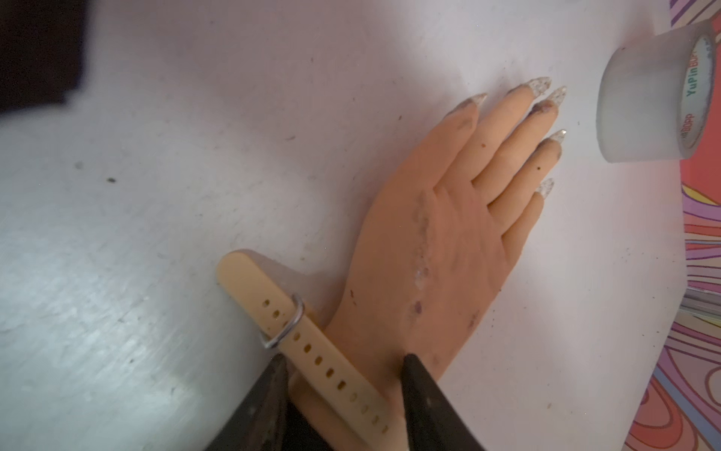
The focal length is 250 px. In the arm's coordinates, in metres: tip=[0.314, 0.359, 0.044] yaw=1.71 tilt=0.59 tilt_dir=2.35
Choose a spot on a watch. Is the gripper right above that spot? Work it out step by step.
Watch: pixel (250, 280)
Where the gripper would land: (350, 369)
Gap right in the image ≈ -0.032 m
Gap up in the image ≈ 0.032 m
Image right, in the arm's axes = (cos(yaw), sin(yaw)) = (cos(1.71), sin(1.71)) = (-0.139, 0.990)
Image up, in the arm's axes = (-sin(yaw), cos(yaw)) = (-0.990, -0.139)
Move = gap right · image right + gap up · image up = -0.032 · (-0.139, 0.990) + 0.032 · (-0.990, -0.139) = (-0.027, -0.036) m
Target = tip + move = (0.314, 0.359) + (-0.027, -0.036) = (0.287, 0.323) m
Length of the move = √((-0.027)² + (-0.036)²) = 0.045 m
Lined up (within 0.02 m)? 0.045 ≥ 0.02, so no
